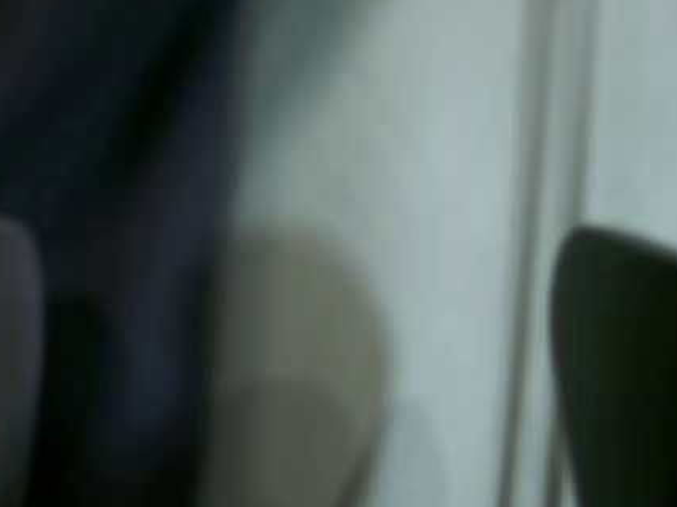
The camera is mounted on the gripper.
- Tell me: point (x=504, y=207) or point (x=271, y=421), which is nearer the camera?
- Point (x=271, y=421)
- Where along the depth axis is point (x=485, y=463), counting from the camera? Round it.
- Roughly 15 centimeters
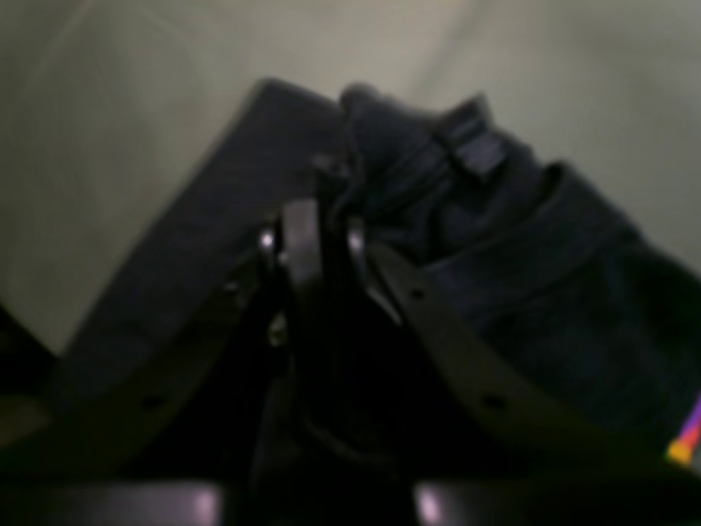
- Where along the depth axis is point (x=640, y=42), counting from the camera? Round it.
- Roughly 23 centimeters
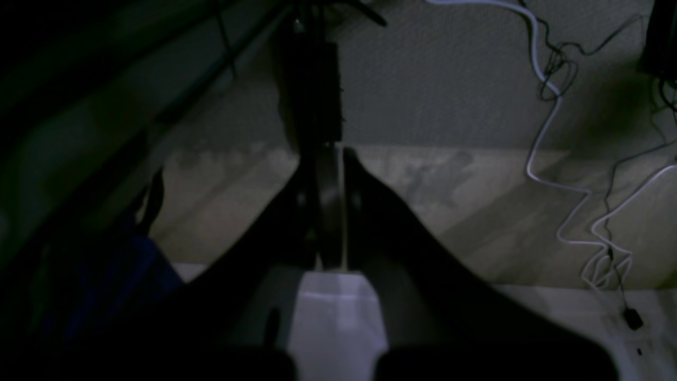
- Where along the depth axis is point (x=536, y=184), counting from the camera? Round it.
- Roughly 83 centimeters
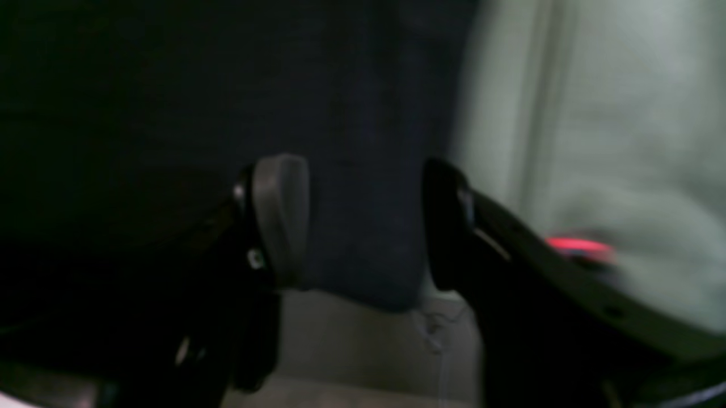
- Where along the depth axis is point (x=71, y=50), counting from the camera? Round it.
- Roughly 18 centimeters
